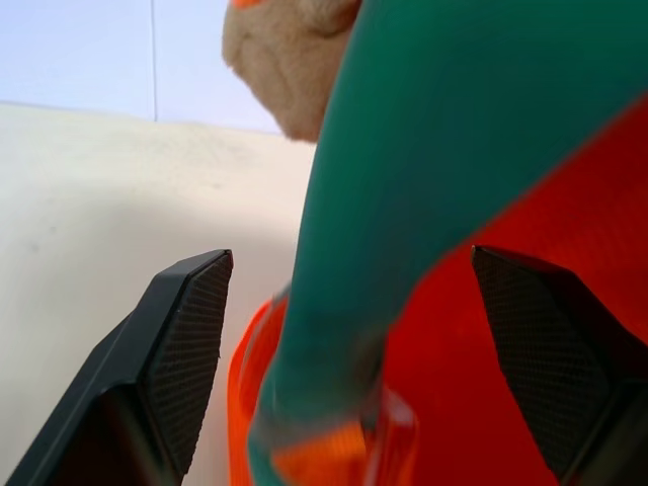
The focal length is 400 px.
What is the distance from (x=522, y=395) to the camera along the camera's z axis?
81 mm

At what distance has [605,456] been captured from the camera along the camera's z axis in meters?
0.061

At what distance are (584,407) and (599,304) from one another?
19 millimetres

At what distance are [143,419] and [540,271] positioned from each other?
7.5 centimetres

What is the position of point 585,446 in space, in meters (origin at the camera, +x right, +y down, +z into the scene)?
(0.043, 0.032, 0.064)

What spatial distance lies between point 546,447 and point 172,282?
2.97 inches

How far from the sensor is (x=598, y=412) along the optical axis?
6.1 cm

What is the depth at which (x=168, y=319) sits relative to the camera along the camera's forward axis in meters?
0.068

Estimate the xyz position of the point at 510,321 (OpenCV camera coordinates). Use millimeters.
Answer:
(42, 17, 87)

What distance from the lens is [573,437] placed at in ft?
0.215

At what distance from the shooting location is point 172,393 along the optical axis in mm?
66

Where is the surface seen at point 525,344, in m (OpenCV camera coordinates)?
(0.042, 0.020, 0.081)

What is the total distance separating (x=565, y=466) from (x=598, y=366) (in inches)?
0.81

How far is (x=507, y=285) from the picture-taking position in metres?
0.088

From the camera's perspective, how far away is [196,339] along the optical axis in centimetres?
7.7

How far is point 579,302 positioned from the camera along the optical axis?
71 millimetres
